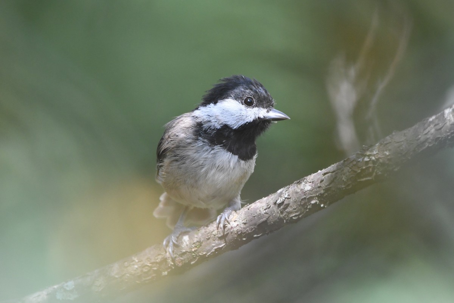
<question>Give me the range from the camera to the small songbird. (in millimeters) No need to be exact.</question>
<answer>199 mm</answer>
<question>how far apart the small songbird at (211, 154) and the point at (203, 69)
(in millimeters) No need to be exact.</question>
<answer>53 mm</answer>
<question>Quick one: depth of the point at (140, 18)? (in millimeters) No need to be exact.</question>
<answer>154 mm</answer>
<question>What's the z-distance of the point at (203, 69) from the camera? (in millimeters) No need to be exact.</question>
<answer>156 mm</answer>
